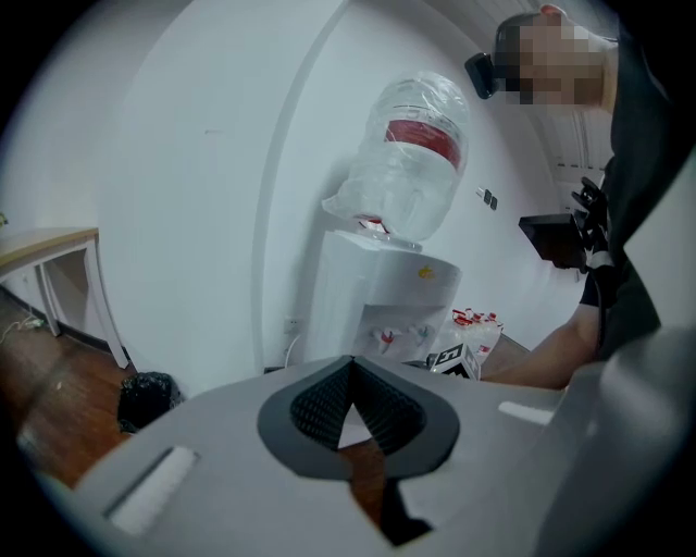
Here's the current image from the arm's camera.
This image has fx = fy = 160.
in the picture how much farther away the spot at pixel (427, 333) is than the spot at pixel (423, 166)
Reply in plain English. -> The range offset of the spot at pixel (427, 333) beyond the spot at pixel (423, 166) is 102 mm.
